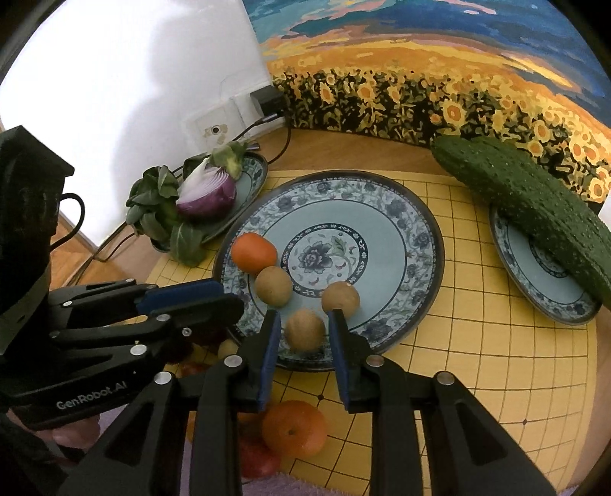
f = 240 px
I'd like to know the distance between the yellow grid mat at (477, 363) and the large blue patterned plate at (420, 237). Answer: A straight line from the yellow grid mat at (477, 363) to the large blue patterned plate at (420, 237) would be 98 mm long.
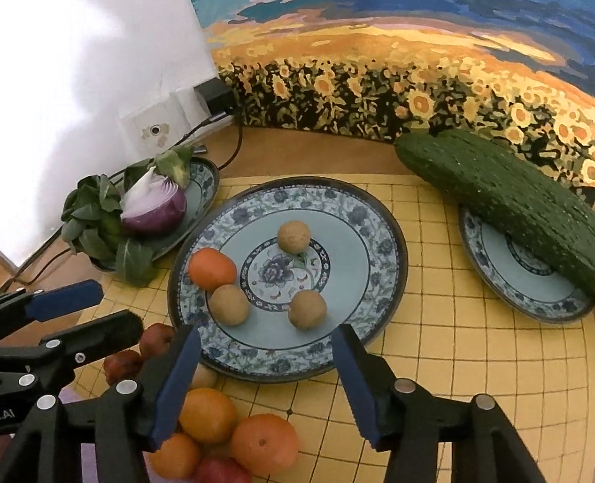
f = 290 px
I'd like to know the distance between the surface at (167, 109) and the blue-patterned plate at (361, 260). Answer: A straight line from the surface at (167, 109) to the blue-patterned plate at (361, 260) would be 355 mm long.
